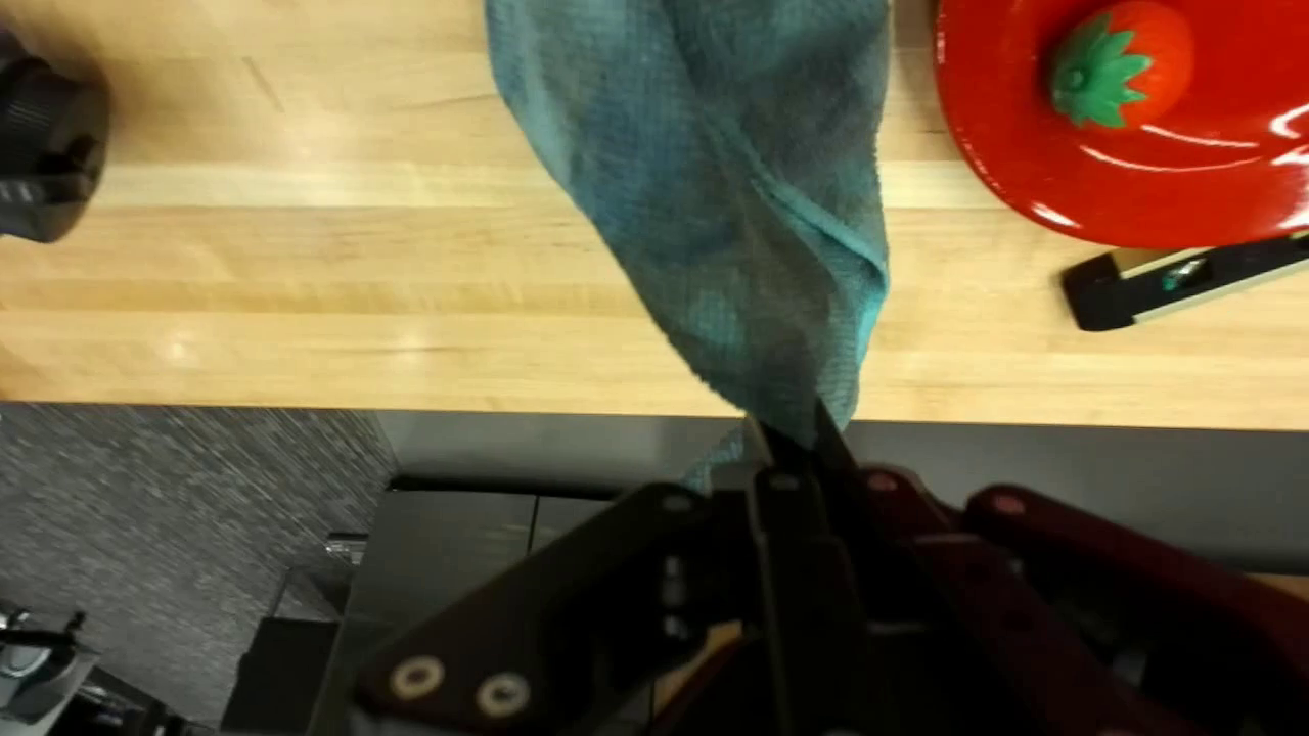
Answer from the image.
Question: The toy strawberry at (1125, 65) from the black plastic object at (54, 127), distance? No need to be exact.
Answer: 39 cm

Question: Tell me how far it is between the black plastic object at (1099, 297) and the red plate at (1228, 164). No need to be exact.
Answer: 8 cm

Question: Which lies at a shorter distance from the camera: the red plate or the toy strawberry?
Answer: the toy strawberry

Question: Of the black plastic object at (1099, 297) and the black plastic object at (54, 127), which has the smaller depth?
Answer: the black plastic object at (54, 127)

